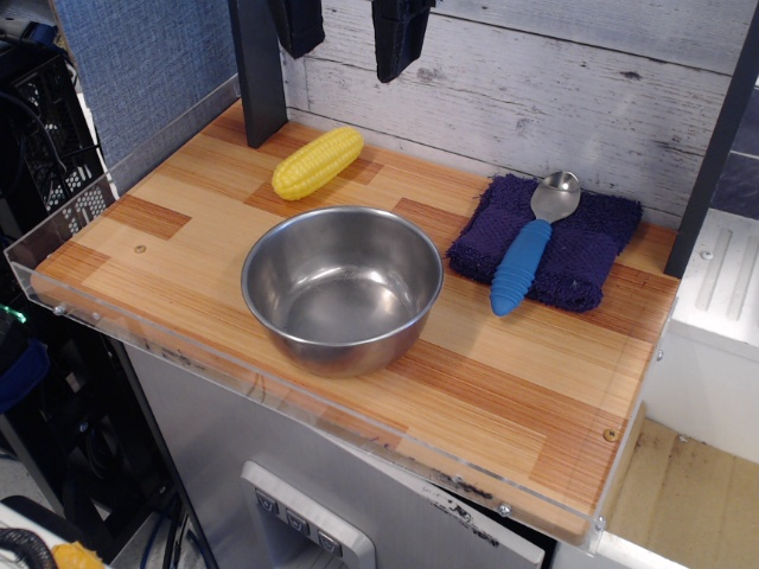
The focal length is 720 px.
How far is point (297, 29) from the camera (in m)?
0.364
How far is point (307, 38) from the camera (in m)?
0.374
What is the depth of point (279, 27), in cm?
36.1
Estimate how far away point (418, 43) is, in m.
0.347
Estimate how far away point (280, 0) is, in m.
0.347
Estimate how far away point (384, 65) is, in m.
0.338
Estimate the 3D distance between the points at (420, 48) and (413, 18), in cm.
2.5
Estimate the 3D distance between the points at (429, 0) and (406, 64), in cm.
4.4
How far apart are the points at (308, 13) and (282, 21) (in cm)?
1.8
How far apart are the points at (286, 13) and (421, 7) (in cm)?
7.5
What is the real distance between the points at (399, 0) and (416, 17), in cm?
3.0
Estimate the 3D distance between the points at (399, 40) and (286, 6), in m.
0.065
